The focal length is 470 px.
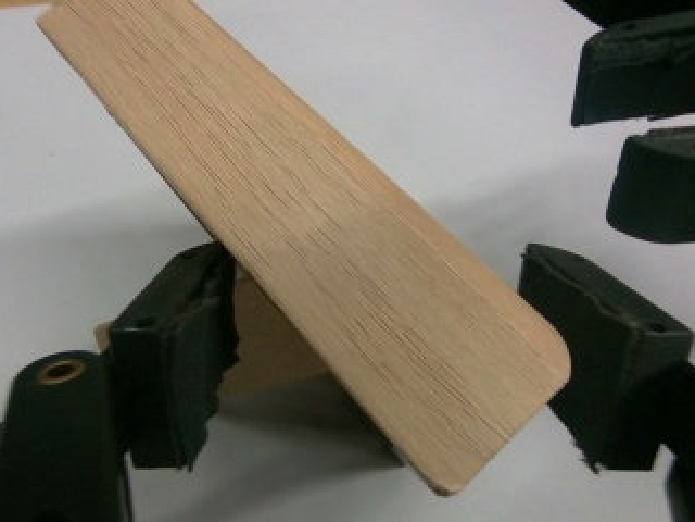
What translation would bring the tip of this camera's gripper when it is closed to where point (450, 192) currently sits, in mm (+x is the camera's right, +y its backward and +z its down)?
(52, -153, -46)

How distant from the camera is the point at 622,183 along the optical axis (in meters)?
0.097

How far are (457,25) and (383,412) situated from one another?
1.319ft

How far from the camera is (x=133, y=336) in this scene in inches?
2.57

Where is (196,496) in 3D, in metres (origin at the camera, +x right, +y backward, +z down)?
(-0.049, -0.150, 0.076)

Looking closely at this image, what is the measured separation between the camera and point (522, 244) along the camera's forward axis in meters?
0.255

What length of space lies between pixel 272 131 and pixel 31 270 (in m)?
0.151

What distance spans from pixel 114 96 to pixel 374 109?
0.742ft

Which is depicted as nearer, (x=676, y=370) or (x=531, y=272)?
(x=676, y=370)

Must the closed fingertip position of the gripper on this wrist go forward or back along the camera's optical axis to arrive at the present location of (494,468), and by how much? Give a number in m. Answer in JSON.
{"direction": "forward", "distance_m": 0.065}

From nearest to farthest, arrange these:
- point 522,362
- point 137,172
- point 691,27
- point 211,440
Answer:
1. point 522,362
2. point 691,27
3. point 211,440
4. point 137,172

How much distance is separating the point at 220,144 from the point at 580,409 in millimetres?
77

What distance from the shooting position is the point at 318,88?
0.297m

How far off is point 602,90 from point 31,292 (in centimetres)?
20.3

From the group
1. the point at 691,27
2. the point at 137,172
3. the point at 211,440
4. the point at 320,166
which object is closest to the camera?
the point at 320,166

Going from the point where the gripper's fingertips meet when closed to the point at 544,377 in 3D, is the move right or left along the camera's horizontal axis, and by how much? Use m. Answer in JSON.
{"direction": "right", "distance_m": 0.019}

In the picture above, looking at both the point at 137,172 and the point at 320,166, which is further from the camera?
the point at 137,172

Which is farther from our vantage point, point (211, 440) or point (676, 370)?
point (211, 440)

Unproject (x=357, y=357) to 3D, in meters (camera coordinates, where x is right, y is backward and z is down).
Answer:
(0.001, -0.070, 0.014)

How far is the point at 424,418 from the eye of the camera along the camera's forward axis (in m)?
0.067

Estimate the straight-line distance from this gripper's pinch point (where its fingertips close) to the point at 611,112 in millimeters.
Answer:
78

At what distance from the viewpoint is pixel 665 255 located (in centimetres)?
27.6

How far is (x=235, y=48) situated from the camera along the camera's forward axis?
0.094 meters

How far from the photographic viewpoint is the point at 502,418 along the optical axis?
0.067 metres

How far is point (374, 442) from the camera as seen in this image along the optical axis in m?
0.174

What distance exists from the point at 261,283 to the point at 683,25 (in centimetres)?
11.6

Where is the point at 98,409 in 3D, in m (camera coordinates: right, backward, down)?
(-0.031, -0.058, 0.019)
